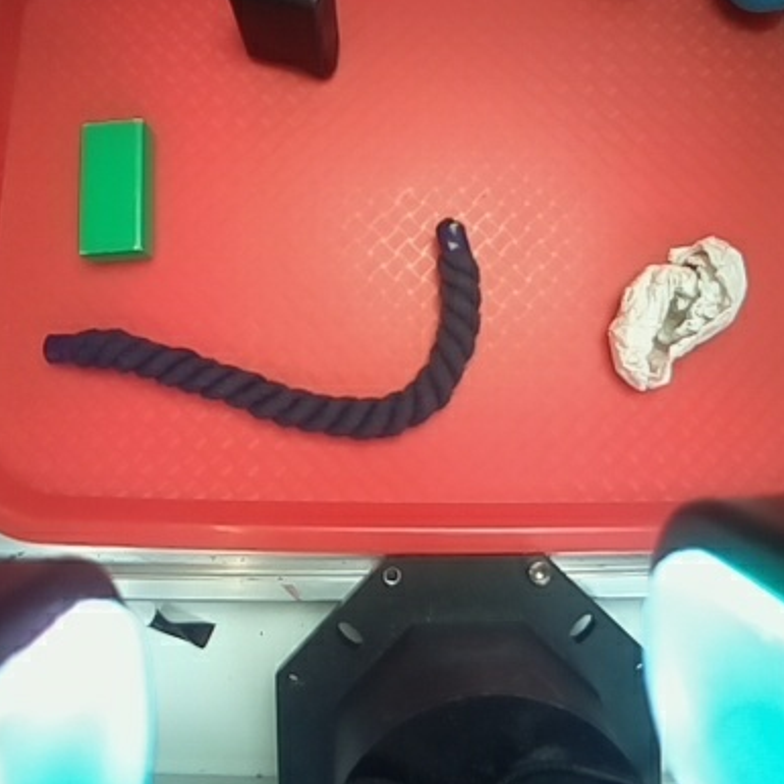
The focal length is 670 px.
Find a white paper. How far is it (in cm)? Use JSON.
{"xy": [677, 310], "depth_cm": 28.5}
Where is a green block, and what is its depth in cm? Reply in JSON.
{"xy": [113, 188], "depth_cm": 28.3}
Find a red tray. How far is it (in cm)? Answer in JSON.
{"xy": [398, 516], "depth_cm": 27.3}
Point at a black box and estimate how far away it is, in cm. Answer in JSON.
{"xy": [280, 11], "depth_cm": 27.3}
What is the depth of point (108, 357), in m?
0.277
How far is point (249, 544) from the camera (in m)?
0.266
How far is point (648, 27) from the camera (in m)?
0.312
